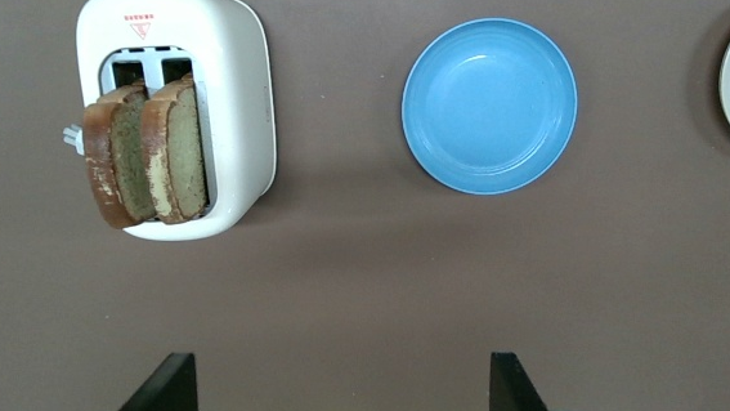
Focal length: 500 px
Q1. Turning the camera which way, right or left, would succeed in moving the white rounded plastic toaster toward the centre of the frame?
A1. Left

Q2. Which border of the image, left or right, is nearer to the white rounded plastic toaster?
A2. Left

